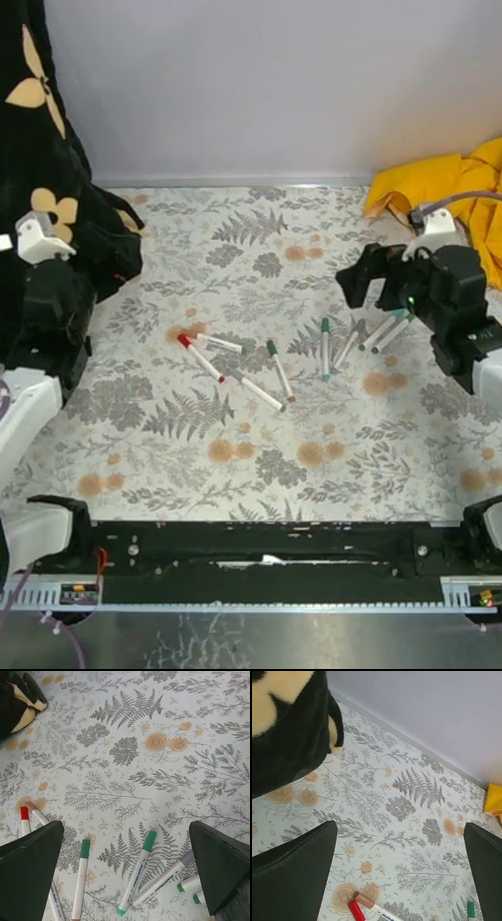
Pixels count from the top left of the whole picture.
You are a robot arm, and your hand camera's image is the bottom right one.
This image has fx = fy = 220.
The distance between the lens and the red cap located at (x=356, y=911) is 316 mm.
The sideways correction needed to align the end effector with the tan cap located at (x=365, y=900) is 56 mm to the left.
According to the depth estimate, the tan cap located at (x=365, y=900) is 329 mm from the camera.
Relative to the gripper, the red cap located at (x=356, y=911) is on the left.
